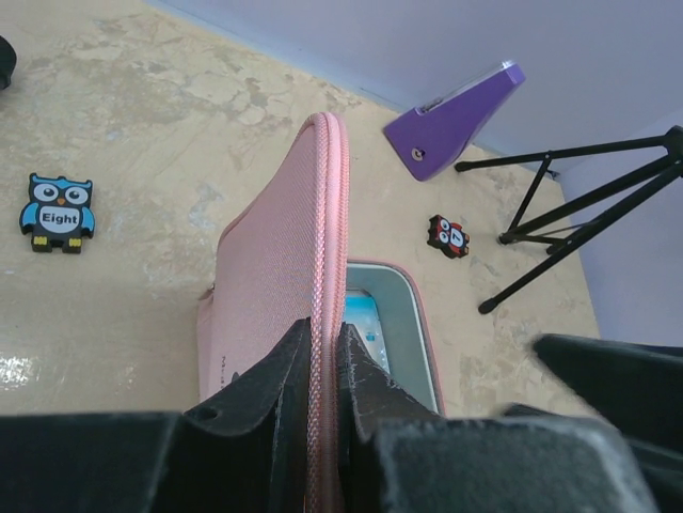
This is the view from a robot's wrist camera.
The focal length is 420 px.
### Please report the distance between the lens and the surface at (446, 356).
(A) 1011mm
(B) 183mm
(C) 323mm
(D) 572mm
(D) 572mm

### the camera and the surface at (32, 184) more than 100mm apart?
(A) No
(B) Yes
(B) Yes

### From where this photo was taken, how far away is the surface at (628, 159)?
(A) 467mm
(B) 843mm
(B) 843mm

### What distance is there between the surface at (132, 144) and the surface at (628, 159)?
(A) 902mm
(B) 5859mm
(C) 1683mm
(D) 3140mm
(A) 902mm

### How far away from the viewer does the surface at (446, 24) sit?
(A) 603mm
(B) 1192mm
(A) 603mm

